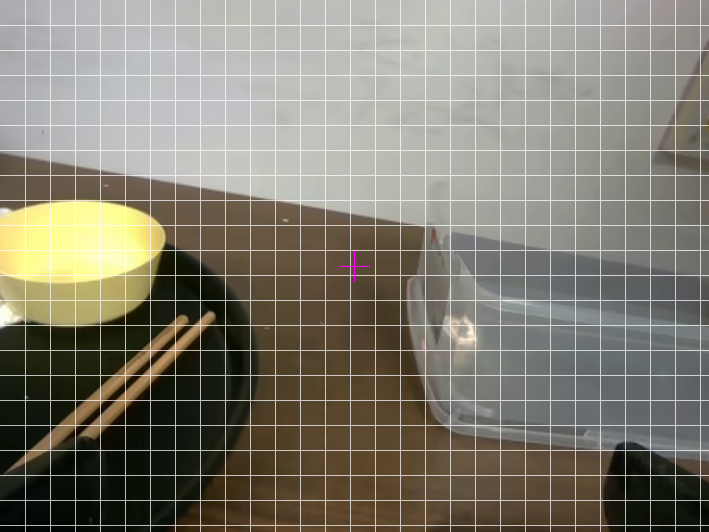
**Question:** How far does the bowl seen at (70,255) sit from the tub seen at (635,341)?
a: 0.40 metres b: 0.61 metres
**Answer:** a

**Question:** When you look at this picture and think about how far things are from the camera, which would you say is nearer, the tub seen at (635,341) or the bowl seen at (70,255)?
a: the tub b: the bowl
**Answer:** a

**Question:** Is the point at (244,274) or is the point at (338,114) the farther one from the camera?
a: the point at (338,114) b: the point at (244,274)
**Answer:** a

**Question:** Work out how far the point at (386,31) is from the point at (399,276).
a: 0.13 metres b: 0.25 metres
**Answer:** b

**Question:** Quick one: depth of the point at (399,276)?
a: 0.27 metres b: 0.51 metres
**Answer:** b

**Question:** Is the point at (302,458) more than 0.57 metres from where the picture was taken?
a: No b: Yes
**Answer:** a

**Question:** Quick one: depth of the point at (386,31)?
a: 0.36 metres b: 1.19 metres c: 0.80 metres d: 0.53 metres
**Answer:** d

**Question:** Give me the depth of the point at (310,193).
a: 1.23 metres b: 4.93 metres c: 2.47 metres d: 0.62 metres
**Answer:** d

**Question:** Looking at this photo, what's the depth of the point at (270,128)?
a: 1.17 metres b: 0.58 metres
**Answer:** b

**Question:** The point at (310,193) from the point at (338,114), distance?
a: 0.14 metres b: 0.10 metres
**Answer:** b

